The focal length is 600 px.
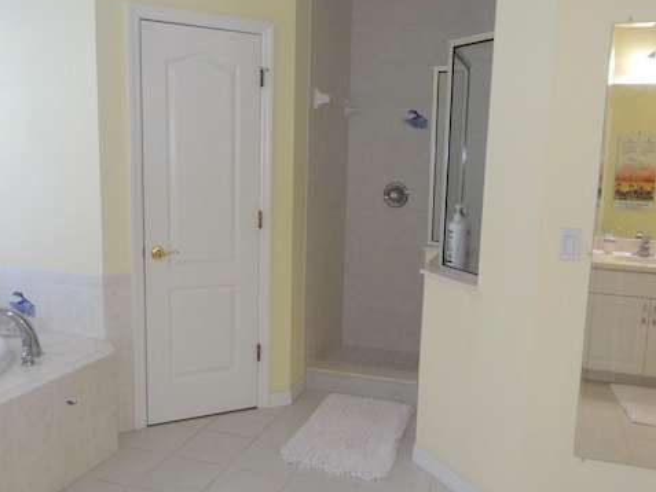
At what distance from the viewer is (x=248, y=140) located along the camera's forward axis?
3203 mm

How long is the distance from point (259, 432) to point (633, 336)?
6.19 feet

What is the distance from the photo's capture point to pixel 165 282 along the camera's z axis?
3089 millimetres

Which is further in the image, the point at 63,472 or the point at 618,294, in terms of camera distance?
the point at 63,472

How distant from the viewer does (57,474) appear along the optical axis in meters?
2.52

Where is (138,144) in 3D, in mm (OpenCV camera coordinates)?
(-929, -495, 2935)

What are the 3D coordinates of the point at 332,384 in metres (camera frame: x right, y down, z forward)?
(0.03, 0.86, 3.73)

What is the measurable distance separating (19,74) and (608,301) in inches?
111

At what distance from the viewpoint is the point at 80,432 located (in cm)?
265

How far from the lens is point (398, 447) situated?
3020 millimetres

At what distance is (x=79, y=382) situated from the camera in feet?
8.62

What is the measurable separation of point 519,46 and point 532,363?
1.16 meters

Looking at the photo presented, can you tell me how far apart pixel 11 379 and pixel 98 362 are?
1.26 ft

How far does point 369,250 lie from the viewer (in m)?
4.43

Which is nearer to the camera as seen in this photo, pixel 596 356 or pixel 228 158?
pixel 596 356

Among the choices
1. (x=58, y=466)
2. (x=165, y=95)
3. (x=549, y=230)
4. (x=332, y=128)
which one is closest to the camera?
(x=549, y=230)

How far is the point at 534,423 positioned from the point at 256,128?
1996 millimetres

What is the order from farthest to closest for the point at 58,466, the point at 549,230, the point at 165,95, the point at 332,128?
1. the point at 332,128
2. the point at 165,95
3. the point at 58,466
4. the point at 549,230

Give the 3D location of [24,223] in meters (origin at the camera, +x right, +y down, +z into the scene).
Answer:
(-1.53, -0.11, 3.02)

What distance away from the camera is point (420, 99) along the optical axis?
4193 mm

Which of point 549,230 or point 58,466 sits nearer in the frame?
point 549,230

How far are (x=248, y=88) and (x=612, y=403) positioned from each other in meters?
2.26

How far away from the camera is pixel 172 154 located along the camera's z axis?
3033mm
